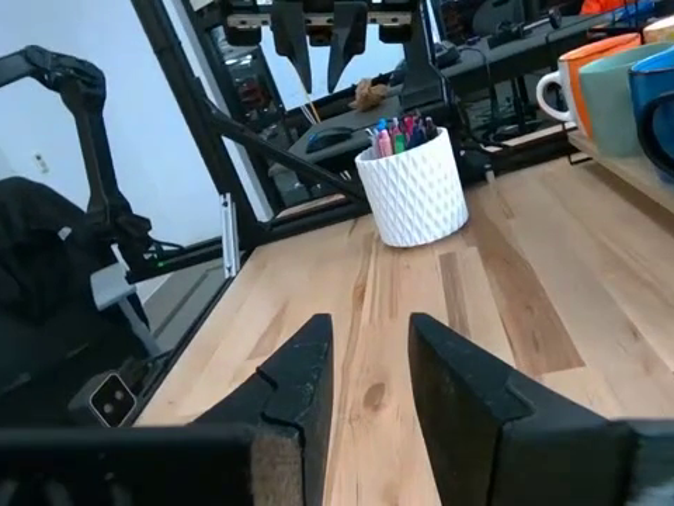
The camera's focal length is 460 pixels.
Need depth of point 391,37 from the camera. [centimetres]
Maybe 44.4 cm.
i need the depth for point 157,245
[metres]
The camera is 0.899 m from point 157,245.
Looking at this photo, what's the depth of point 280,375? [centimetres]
Approximately 7.3 cm.
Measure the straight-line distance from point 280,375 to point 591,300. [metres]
Roughly 0.372 m.
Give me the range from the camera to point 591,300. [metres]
0.374 m, roughly.
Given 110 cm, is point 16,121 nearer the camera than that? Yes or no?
No
